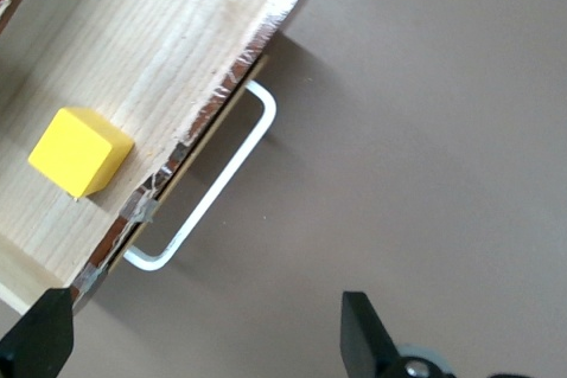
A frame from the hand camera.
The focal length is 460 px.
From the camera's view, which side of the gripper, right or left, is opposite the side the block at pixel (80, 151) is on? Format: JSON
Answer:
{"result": "right"}
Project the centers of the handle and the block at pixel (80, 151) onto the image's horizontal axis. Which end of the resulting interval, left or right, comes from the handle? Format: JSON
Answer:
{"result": "right"}
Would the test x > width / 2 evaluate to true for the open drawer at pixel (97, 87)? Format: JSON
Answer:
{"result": "no"}
